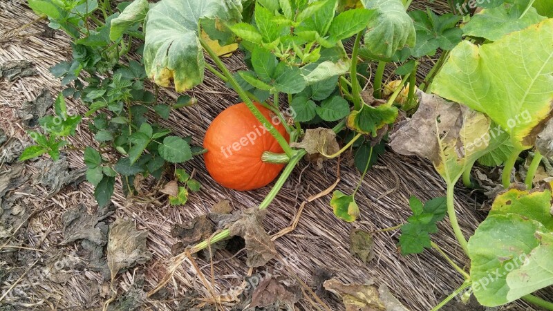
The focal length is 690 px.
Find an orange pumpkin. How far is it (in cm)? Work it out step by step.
Pixel: (241, 148)
Opposite edges: (241, 190), (242, 103)
Size in the image = √((242 - 241)² + (190 - 103)²) = 87 px
True size ≈ 19.4 cm
Distance from the camera = focal length × true size / size in the image = 690 × 19.4 / 87 = 153.9 cm
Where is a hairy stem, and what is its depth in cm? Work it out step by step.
Pixel: (248, 101)
Opposite edges: (200, 39), (291, 156)
Size in the image = √((291 - 200)² + (156 - 39)²) = 148 px
True size ≈ 31.0 cm
Distance from the camera = focal length × true size / size in the image = 690 × 31.0 / 148 = 144.5 cm
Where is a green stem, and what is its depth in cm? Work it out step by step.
Pixel: (270, 193)
Opposite edges: (193, 253), (345, 120)
Size in the image = √((345 - 193)² + (253 - 120)²) = 202 px
True size ≈ 44.8 cm
Distance from the camera = focal length × true size / size in the image = 690 × 44.8 / 202 = 153.0 cm
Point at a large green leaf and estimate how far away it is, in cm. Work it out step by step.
Pixel: (499, 254)
Opposite edges: (478, 301), (517, 215)
Size in the image = √((517 - 478)² + (301 - 215)²) = 94 px
True size ≈ 17.4 cm
Distance from the camera = focal length × true size / size in the image = 690 × 17.4 / 94 = 127.7 cm
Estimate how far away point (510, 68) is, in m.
1.268
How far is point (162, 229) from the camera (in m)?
1.548
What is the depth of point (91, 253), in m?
1.509
